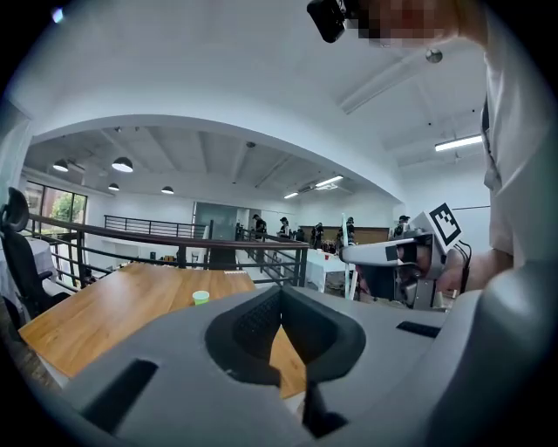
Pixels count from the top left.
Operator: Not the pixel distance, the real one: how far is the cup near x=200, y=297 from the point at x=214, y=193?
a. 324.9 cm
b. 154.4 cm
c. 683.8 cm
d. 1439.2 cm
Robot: c. 683.8 cm
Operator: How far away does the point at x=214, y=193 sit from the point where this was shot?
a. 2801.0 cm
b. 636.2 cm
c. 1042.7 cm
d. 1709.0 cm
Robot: b. 636.2 cm
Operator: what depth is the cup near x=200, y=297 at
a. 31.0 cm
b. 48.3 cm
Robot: b. 48.3 cm
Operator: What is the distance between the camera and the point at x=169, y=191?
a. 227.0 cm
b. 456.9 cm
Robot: b. 456.9 cm
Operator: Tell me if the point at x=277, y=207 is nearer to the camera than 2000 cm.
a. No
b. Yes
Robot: b. Yes
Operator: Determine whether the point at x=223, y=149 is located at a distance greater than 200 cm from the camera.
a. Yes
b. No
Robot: a. Yes
